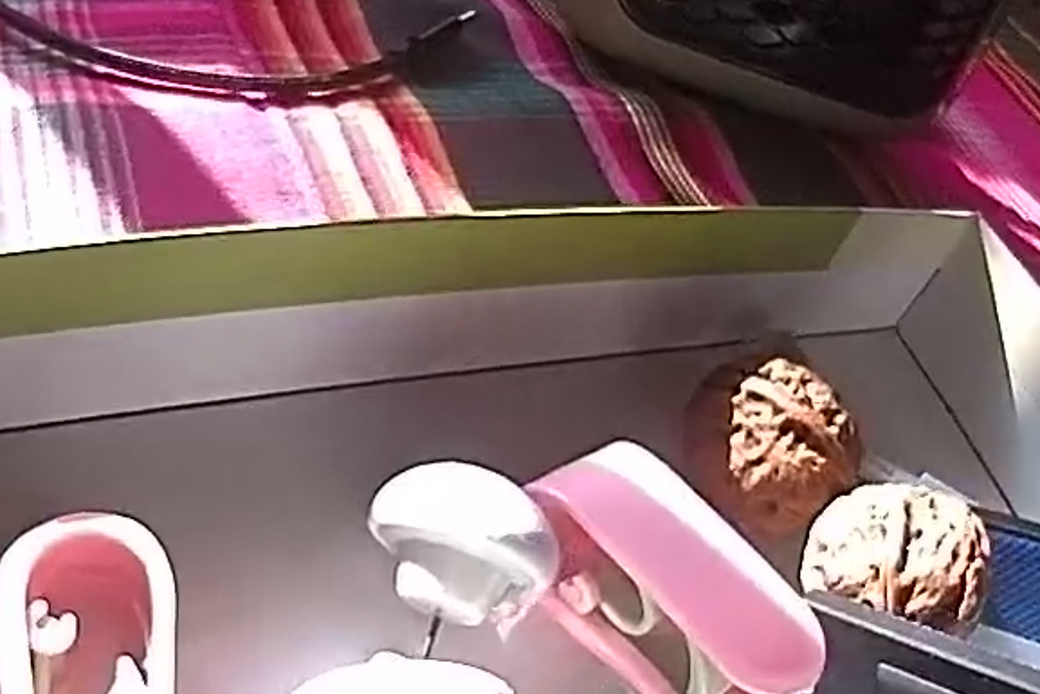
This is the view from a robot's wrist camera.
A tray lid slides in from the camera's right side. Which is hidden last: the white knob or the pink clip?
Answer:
the white knob
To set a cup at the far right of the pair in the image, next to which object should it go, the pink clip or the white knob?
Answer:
the pink clip
